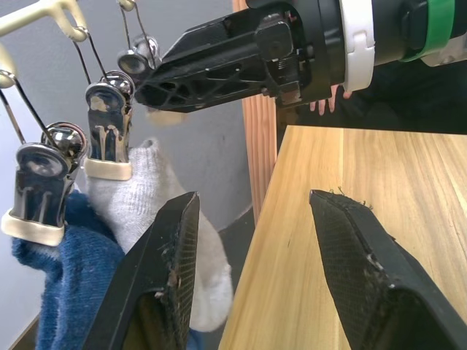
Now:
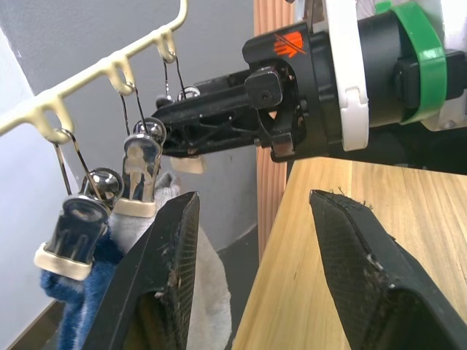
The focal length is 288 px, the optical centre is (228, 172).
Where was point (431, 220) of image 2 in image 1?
[423, 180]
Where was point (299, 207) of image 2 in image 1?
[291, 177]
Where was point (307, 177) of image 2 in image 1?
[298, 147]
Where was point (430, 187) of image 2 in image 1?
[422, 148]
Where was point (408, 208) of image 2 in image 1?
[400, 171]
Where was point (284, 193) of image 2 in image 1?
[276, 164]
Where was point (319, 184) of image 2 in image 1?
[310, 155]
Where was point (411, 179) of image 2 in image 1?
[403, 142]
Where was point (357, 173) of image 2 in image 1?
[348, 140]
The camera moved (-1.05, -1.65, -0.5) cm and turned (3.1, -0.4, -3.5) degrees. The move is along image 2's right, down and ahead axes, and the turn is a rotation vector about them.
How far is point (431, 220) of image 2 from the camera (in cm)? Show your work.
Match in image 1: (423, 180)
Lens distortion: too large to triangulate
Depth by eye ≈ 35.6 cm
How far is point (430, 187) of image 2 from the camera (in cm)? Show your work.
Match in image 1: (422, 148)
Lens distortion: too large to triangulate
Depth by eye ≈ 40.4 cm
